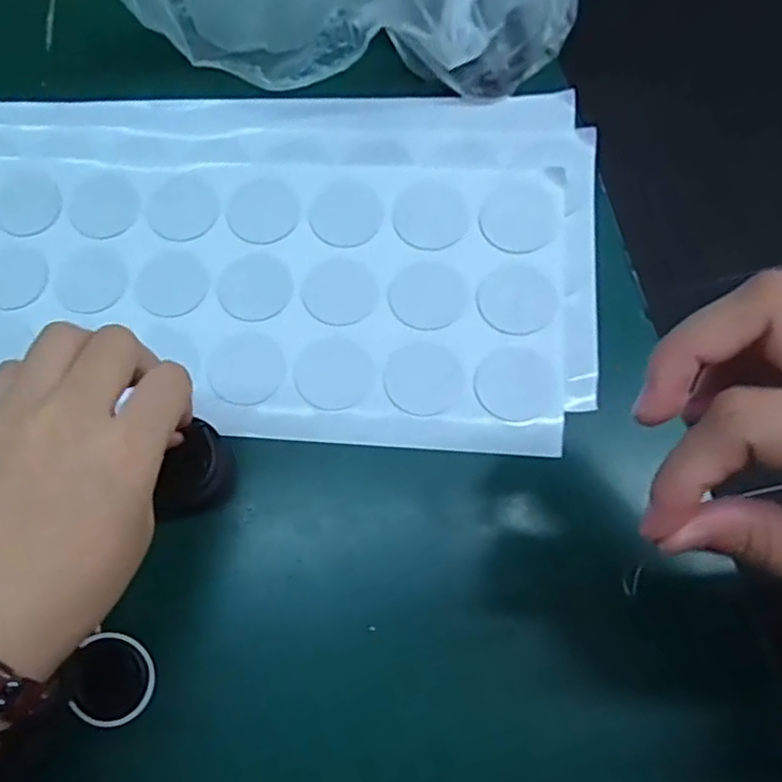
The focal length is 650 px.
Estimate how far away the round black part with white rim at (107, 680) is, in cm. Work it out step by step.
Endpoints: (109, 631), (109, 729)
Real size ≈ 4.3 cm
Apparent size = 729 − 631 = 98 px
Distance = focal length × real size / apparent size = 650 × 4.3 / 98 = 28.5 cm
